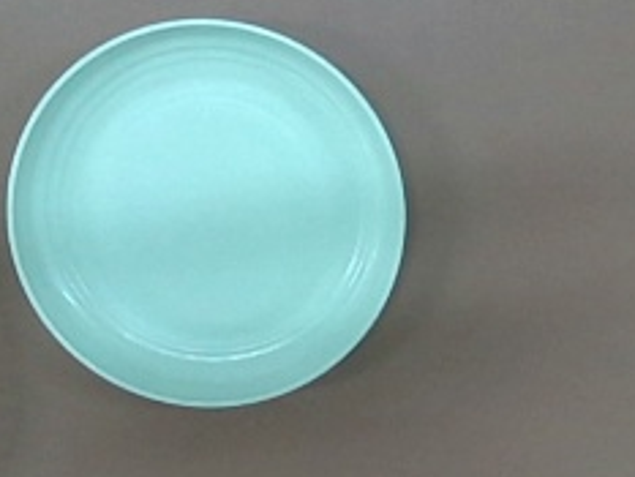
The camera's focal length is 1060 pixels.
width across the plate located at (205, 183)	19.7 centimetres
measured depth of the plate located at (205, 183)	54.2 centimetres
